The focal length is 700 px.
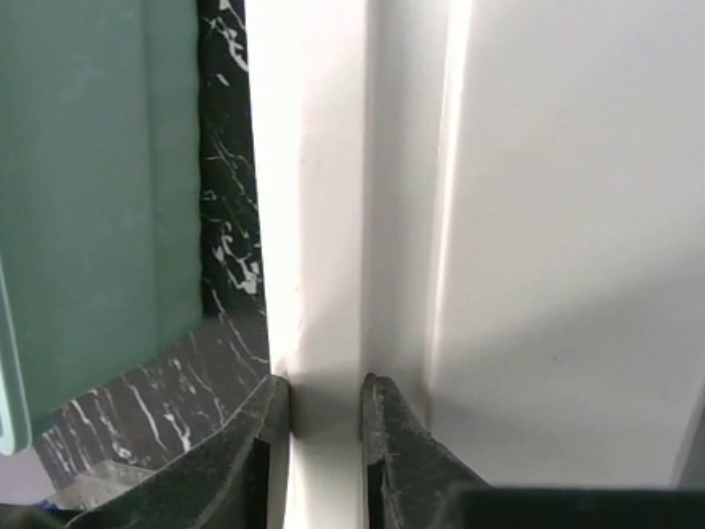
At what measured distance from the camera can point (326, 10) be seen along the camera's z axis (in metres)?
0.111

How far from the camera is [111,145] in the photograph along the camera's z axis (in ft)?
1.173

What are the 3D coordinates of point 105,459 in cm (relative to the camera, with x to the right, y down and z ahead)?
(-24.7, 19.4, 68.5)

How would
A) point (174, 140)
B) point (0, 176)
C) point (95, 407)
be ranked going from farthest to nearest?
point (95, 407) > point (174, 140) > point (0, 176)

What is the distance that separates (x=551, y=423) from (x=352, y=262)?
8.2cm

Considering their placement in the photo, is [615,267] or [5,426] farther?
[5,426]

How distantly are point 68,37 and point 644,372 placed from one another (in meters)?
0.281

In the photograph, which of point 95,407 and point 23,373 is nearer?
point 23,373

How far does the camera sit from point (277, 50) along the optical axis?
11.3cm

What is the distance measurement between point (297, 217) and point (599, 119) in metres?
0.062

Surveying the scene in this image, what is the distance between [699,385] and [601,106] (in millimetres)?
79

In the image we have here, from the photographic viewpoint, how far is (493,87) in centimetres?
13.2

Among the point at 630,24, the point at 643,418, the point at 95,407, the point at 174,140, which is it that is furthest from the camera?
the point at 95,407

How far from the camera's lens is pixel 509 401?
0.567 ft

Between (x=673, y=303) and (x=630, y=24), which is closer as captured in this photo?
(x=630, y=24)

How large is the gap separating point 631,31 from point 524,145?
2.7 centimetres

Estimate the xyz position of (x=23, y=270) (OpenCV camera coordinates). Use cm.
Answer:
(-15.8, 0.3, 33.6)

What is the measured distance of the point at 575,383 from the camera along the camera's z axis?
17.1cm

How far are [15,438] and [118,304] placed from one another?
0.289 ft

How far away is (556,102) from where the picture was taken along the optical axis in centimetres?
13.4

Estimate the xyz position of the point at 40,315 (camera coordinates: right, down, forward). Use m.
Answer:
(-0.158, 0.026, 0.353)

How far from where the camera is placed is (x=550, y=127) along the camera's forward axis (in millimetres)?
136

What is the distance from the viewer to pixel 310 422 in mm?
143
